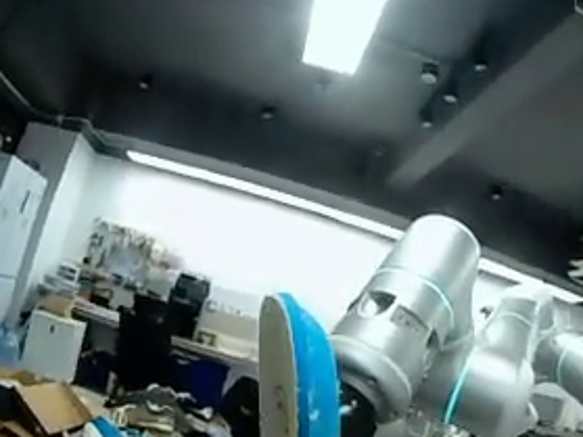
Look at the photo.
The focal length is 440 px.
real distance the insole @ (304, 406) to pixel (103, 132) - 516 centimetres.
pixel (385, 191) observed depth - 483 centimetres.
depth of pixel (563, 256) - 488 centimetres.
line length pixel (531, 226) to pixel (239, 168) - 356 centimetres.
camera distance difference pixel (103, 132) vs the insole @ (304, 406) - 458 centimetres.
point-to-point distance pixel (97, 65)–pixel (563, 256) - 614 centimetres.
